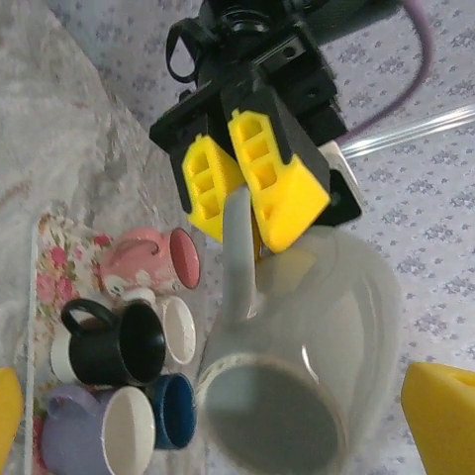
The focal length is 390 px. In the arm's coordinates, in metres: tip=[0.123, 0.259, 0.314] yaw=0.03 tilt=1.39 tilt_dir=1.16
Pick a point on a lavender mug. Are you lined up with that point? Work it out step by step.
Lavender mug: pixel (89, 417)
Going straight down, the gripper lands: left of the picture
Error right in the picture ≈ 0.219 m
Error up in the picture ≈ 0.059 m
Picture right, in the arm's axes = (cos(yaw), sin(yaw)) = (cos(0.03), sin(0.03)) = (1.000, 0.030)
Picture up, in the arm's axes = (-sin(yaw), cos(yaw)) = (-0.030, 1.000)
Move = error right × picture right + error up × picture up = 0.219 × (1.000, 0.030) + 0.059 × (-0.030, 1.000) = (0.217, 0.066) m
New position = tip + move = (0.123, 0.259) + (0.217, 0.066) = (0.340, 0.325) m
Length of the move = √(0.217² + 0.066²) = 0.227 m
Lined up (within 0.02 m)? 0.227 ≥ 0.02, so no
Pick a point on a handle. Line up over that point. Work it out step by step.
Handle: pixel (237, 261)
Going straight down, the gripper lands: left of the picture
Error right in the picture ≈ 0.023 m
Error up in the picture ≈ 0.049 m
Picture right, in the arm's axes = (cos(yaw), sin(yaw)) = (cos(0.03), sin(0.03)) = (1.000, 0.030)
Picture up, in the arm's axes = (-sin(yaw), cos(yaw)) = (-0.030, 1.000)
Move = error right × picture right + error up × picture up = 0.023 × (1.000, 0.030) + 0.049 × (-0.030, 1.000) = (0.022, 0.050) m
New position = tip + move = (0.123, 0.259) + (0.022, 0.050) = (0.145, 0.309) m
Length of the move = √(0.022² + 0.050²) = 0.055 m
Lined up already (within 0.02 m)? 0.055 ≥ 0.02, so no
